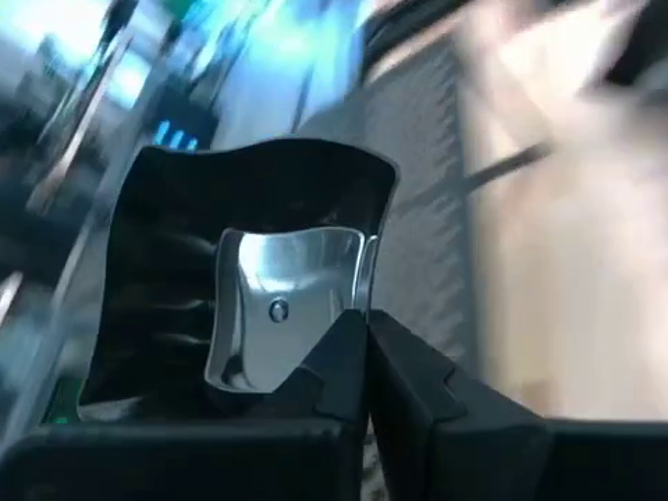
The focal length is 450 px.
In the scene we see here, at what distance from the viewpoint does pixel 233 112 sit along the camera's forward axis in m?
3.455

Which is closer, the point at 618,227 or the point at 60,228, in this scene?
the point at 618,227

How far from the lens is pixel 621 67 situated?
14.92 inches

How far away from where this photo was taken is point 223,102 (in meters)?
3.712

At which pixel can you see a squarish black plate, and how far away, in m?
[166,256], 0.154 m

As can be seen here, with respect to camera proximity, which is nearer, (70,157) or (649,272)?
(649,272)

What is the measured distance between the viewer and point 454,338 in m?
0.387

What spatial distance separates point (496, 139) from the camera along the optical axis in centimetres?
45.0

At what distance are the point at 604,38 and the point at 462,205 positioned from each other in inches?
7.56

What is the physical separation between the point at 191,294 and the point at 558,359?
275 mm

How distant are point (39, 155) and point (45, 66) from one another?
0.661m

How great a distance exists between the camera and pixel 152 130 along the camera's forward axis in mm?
3329

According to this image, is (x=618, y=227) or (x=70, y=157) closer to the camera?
(x=618, y=227)

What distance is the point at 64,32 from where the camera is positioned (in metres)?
3.188

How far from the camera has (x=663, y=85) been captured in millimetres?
353

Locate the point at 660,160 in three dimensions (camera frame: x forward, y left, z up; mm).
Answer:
(332, -238, 65)

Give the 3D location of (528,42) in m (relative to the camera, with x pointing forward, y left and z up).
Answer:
(0.476, -0.203, 0.218)

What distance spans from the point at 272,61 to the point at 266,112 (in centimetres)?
56.5
